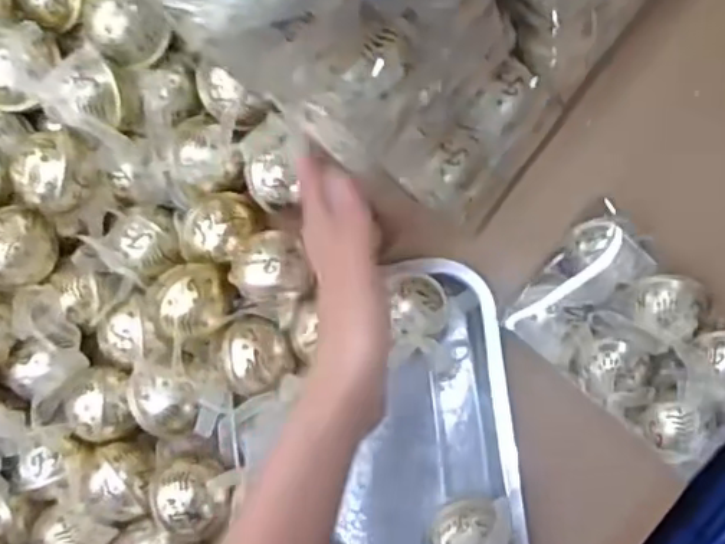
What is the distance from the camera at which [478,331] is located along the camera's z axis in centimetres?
59.0

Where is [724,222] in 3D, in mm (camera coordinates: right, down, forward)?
(276, -39, 598)

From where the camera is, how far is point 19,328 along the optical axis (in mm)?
598

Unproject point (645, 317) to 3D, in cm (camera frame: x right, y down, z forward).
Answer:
(18.8, 3.0, 52.4)

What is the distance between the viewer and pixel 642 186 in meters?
0.62

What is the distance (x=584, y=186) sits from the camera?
2.072 feet

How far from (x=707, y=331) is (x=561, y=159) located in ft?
0.61

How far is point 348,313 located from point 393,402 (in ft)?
0.66

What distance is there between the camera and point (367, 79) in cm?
35.3

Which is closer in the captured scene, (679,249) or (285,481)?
(285,481)

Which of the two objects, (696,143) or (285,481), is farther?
(696,143)

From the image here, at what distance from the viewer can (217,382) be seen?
58.8 cm

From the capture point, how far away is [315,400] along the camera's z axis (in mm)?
410

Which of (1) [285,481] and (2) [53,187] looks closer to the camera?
(1) [285,481]

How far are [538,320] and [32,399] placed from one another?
367 millimetres

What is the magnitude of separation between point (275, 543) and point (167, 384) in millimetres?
220

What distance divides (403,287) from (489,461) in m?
0.14

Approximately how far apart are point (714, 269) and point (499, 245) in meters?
0.17

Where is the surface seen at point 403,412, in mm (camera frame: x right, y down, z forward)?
(31, 104, 605)

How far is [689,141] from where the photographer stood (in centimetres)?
60.6

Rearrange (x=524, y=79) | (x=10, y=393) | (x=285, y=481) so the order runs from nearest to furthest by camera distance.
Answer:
1. (x=285, y=481)
2. (x=524, y=79)
3. (x=10, y=393)

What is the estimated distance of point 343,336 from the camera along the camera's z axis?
0.42 metres

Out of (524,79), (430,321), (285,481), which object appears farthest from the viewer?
(430,321)
